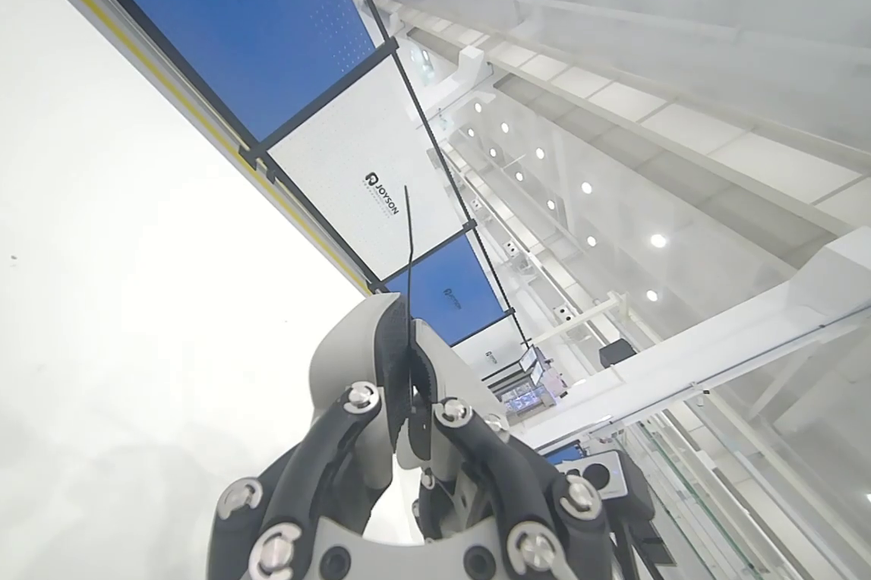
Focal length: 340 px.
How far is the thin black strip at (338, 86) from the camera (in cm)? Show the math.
Real span ≈ 103.0 cm
Endpoints: (248, 157), (397, 41)
Apparent span = √((397 − 248)² + (157 − 41)²) = 189 px
Depth = focal length × real span / apparent span = 340 × 103.0 / 189 = 185.3 cm
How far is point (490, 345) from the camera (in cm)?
398.1
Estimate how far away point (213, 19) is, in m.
1.57
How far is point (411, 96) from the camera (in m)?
2.01
